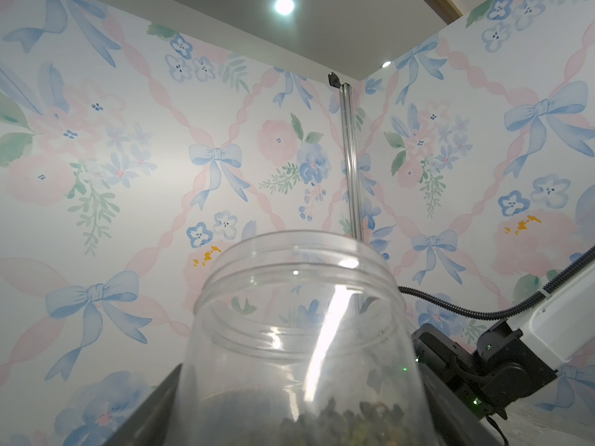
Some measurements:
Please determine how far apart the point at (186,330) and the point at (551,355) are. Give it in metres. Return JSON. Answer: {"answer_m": 0.660}
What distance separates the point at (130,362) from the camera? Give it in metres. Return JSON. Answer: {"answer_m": 0.548}
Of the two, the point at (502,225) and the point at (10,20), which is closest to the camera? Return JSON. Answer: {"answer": "point at (10,20)"}
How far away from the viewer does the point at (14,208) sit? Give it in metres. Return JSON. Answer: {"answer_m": 0.465}
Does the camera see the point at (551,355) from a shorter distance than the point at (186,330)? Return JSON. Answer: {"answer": true}
